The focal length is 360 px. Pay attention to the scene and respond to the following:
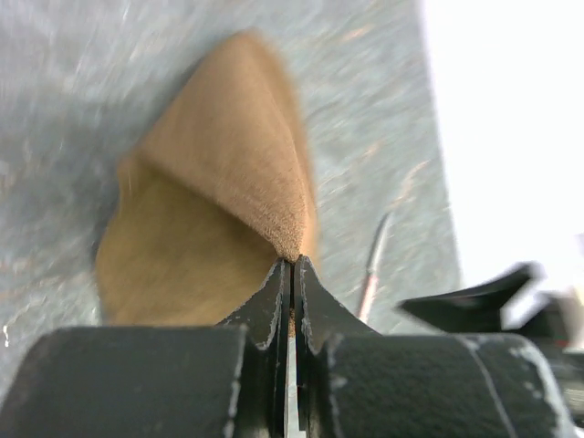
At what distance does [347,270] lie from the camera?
0.49 meters

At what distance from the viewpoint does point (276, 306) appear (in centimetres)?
9.3

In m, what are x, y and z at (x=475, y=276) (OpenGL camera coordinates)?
(0.387, -0.122, -0.770)

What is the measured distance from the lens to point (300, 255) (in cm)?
14.5

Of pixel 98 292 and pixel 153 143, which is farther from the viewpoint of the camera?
pixel 153 143

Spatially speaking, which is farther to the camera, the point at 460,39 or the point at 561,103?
the point at 460,39

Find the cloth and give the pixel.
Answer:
(229,182)

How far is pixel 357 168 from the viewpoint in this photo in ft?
1.71

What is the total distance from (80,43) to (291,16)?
26.4 centimetres

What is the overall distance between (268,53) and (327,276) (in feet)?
0.90

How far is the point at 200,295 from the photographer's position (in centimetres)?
29.2

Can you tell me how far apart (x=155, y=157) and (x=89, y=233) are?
77mm

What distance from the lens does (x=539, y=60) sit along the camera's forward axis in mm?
631

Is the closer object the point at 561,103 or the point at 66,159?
the point at 66,159

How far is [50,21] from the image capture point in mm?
260

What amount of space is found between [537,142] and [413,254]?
316 millimetres

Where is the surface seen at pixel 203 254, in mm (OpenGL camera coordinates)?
(-78, -28, -295)

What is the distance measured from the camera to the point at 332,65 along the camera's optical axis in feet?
1.64
